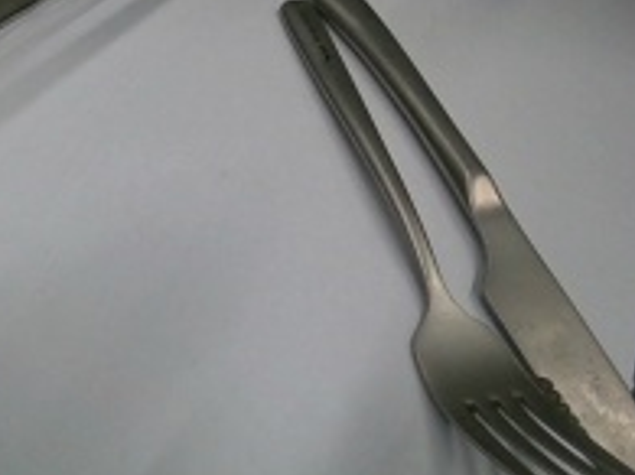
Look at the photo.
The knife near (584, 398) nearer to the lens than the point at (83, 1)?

Yep

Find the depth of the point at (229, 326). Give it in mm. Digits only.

164

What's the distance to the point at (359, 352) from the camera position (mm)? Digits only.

166

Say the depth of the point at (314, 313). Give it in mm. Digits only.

171

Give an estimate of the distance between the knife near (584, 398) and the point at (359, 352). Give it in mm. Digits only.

51

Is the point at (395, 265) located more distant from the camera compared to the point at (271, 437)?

Yep

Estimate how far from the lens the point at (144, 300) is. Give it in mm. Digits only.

163

